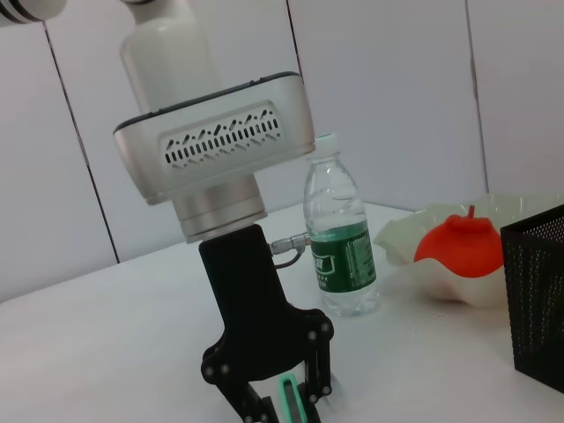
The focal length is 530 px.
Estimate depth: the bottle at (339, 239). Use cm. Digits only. 49.9
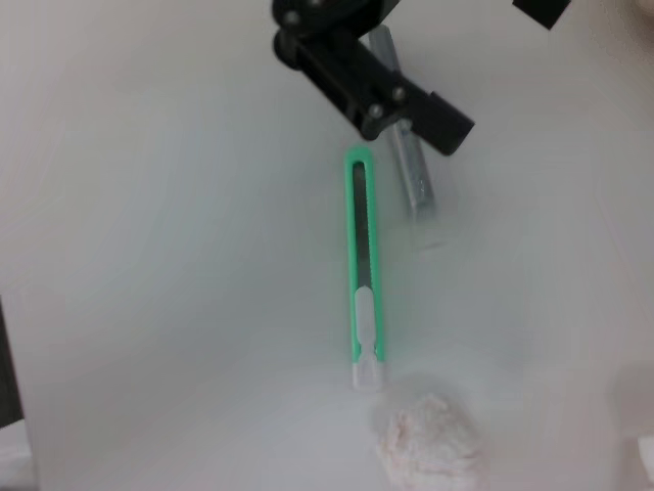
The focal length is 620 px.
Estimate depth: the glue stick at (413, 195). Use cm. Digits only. 31.3
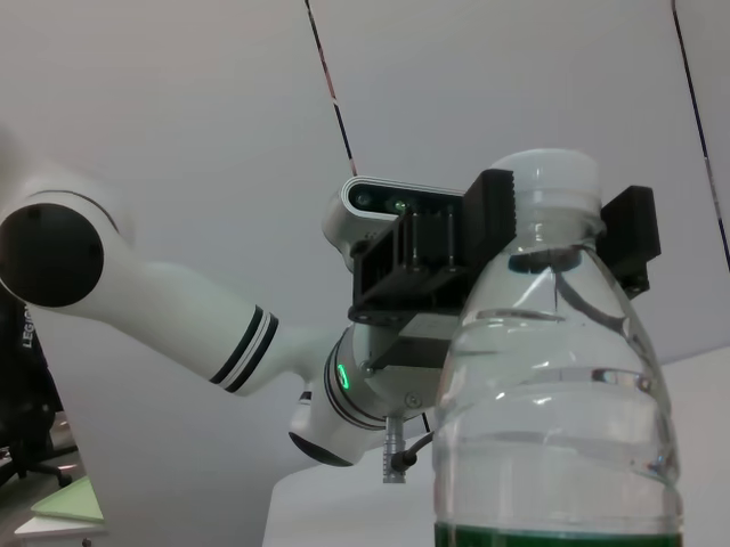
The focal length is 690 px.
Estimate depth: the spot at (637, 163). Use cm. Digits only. 80.9
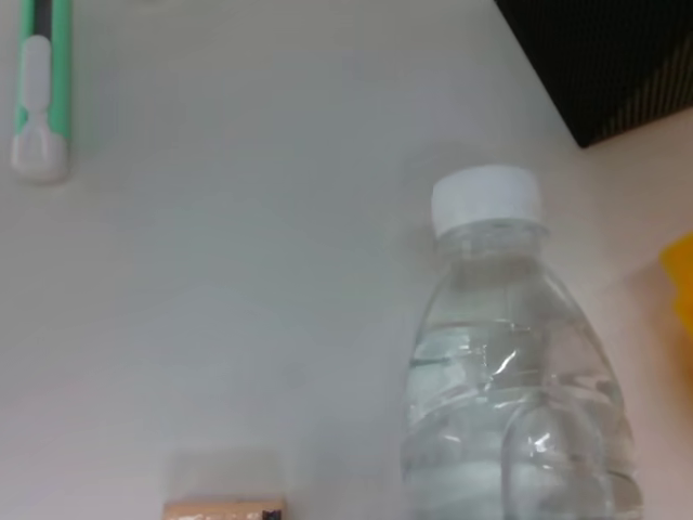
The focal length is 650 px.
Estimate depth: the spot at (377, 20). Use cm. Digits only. 24.6
